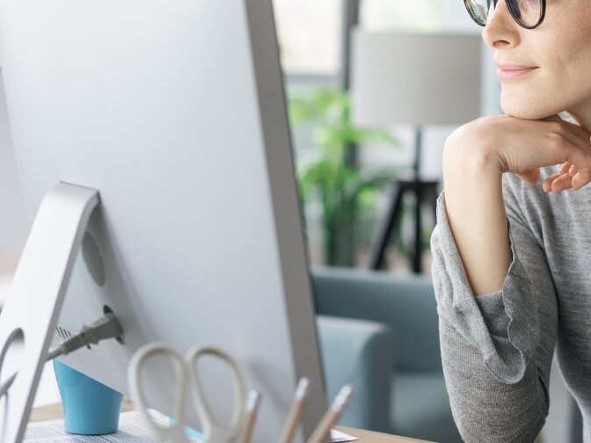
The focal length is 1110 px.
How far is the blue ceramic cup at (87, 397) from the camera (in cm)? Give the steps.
Endpoints: (69, 366), (69, 434)
True size ~ 7.3 cm
Size in the image = 434 - 366 = 68 px
Distance = focal length * true size / size in the image = 1110 * 7.3 / 68 = 119.2 cm
